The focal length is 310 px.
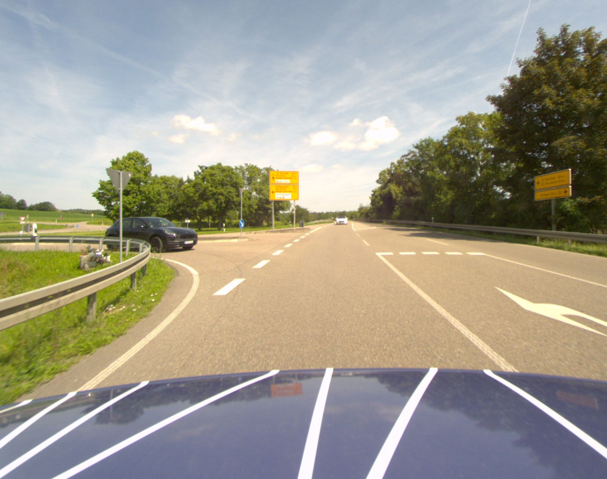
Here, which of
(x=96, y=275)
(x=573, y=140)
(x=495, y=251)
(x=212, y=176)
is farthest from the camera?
(x=212, y=176)

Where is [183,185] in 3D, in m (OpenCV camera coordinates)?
(-21.99, -10.18, 58.47)

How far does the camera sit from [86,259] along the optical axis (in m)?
11.0

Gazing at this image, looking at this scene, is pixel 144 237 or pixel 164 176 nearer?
pixel 144 237

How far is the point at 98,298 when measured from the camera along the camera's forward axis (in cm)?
501

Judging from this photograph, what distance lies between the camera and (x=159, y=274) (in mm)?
8862

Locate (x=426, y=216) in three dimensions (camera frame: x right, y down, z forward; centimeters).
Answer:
(1561, -289, 3767)

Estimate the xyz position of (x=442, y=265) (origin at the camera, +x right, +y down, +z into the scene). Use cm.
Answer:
(415, 78, 893)

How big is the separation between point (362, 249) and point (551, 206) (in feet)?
36.2

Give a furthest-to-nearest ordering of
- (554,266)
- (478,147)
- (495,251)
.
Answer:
1. (478,147)
2. (495,251)
3. (554,266)

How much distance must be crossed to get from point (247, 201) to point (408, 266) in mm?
40927

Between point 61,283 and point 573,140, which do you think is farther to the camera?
point 573,140

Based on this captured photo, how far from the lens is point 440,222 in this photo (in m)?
31.8

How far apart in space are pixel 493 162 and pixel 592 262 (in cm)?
1851

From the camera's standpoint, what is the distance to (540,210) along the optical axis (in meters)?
16.6

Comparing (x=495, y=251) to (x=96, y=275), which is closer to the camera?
(x=96, y=275)

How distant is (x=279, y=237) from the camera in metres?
22.7

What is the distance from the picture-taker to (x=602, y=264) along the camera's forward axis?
9.07 metres

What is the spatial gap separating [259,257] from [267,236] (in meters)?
12.2

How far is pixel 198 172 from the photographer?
57.3 m

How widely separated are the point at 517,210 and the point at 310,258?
15.7 metres

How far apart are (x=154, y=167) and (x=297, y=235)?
39943 millimetres

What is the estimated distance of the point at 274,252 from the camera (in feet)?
46.1
